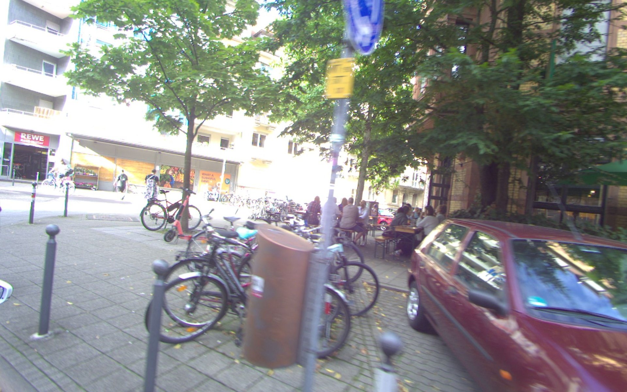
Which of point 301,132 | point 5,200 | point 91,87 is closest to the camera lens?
point 91,87

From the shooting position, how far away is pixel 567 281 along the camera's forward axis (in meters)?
2.98

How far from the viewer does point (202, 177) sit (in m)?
28.0

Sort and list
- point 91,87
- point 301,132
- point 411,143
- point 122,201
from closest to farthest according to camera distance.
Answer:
point 411,143 → point 91,87 → point 301,132 → point 122,201

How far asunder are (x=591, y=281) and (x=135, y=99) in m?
8.08

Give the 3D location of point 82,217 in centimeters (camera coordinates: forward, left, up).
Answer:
(944, 680, -35)

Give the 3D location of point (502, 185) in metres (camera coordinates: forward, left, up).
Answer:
(6.52, -3.80, 0.37)

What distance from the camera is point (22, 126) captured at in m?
21.3

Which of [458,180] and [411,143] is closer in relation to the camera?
[411,143]

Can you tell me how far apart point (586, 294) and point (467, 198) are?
309 inches

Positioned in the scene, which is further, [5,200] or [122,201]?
[122,201]

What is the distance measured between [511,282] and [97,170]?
89.9ft

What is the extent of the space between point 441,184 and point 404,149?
6.40 metres

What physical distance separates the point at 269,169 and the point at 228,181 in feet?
14.3

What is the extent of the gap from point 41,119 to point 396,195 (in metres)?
36.7

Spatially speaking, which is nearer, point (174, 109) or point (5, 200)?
point (174, 109)

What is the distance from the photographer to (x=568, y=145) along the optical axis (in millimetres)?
4790

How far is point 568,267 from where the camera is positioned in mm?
2955

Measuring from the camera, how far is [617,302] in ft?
9.03

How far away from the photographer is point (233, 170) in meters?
29.5

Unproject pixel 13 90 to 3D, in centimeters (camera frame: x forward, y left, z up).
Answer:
(2168, 2028, 741)

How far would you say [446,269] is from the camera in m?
3.11

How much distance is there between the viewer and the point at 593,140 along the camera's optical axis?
15.8 ft
